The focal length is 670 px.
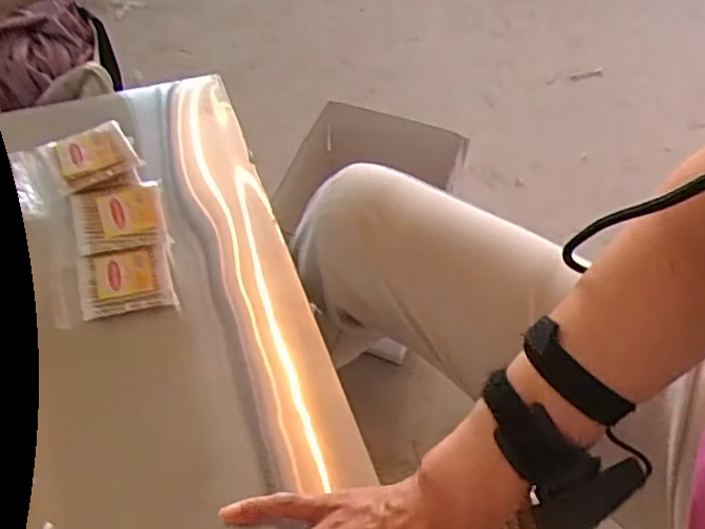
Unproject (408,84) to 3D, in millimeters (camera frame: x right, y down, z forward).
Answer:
(116, -371, 1375)

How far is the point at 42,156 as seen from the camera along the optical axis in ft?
1.813

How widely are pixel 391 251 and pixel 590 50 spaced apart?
1163 millimetres

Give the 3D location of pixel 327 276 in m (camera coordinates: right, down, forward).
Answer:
(-0.022, 0.011, 0.593)

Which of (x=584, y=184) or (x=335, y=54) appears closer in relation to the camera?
(x=584, y=184)

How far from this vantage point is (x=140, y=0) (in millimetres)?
1436

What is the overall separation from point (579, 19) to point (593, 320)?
1.406 meters

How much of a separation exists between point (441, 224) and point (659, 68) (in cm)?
115.9

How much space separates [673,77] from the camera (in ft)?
4.814

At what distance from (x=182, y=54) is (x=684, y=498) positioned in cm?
122.0

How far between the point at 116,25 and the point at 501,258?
119.1cm

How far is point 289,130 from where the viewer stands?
1256 millimetres

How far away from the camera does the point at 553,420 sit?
0.389 meters

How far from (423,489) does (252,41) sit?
1.170m

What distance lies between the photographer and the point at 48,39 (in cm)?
96.3

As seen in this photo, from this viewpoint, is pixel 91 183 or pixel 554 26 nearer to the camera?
pixel 91 183

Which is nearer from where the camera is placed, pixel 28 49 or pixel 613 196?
pixel 28 49

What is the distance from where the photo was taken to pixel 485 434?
0.398m

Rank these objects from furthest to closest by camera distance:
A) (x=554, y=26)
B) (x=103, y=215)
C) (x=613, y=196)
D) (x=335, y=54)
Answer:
(x=554, y=26), (x=335, y=54), (x=613, y=196), (x=103, y=215)

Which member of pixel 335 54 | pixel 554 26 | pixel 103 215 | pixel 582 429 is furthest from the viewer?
pixel 554 26

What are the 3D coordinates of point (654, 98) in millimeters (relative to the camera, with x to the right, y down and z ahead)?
(640, -353, 1414)

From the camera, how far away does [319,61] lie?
1394 millimetres

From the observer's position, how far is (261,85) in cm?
133.3
